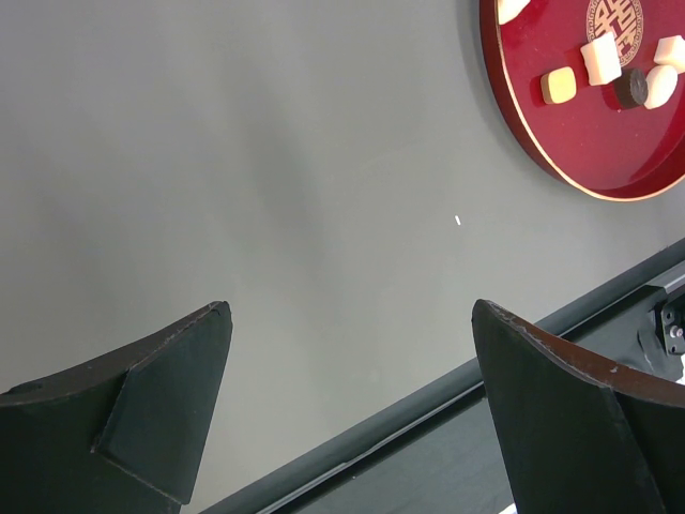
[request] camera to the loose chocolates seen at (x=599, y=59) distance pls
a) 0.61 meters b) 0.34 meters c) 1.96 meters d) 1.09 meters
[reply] b
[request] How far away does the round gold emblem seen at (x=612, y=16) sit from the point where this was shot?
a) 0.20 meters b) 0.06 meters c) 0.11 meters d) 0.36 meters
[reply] d
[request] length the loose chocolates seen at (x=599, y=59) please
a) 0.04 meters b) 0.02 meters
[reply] a
